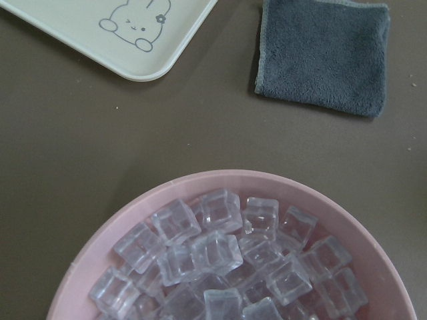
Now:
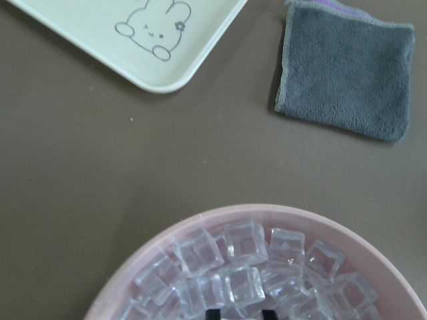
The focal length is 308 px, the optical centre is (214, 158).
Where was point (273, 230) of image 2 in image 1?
[248, 199]
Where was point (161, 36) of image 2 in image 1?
[143, 29]
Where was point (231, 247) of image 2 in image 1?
[208, 218]
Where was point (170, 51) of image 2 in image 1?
[152, 42]
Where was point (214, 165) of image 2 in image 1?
[197, 148]
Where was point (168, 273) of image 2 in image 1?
[149, 243]
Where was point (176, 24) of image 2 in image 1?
[157, 17]
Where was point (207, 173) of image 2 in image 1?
[191, 155]
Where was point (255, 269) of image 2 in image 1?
[232, 236]
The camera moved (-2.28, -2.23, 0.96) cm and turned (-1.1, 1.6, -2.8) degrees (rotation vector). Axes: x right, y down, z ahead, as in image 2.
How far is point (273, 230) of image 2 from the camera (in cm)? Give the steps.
In image 1: (248, 199)
Lens distortion: small
Without the rotation = (248, 199) rotated by (1.1, -1.6, 2.8) degrees = (237, 194)
Parallax in x = 237 − 273 = -36 px
Pixels from centre = 237 − 214 = 23 px
Depth = (focal length × move right − pixels from centre × move ahead) / parallax = (308 × (-2.28) − 23 × 0.96) / (-36) = (-702.24 − 22.08) / (-36) = -724.32 / (-36) = 20.1 cm
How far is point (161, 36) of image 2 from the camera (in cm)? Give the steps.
In image 1: (143, 29)
Lens distortion: small
Without the rotation = (143, 29) rotated by (1.1, -1.6, 2.8) degrees = (140, 18)
Parallax in x = 140 − 161 = -21 px
Pixels from centre = 140 − 214 = -74 px
Depth = (focal length × move right − pixels from centre × move ahead) / parallax = (308 × (-2.28) − (-74) × 0.96) / (-21) = (-702.24 − (-71.04)) / (-21) = -631.2 / (-21) = 30.1 cm
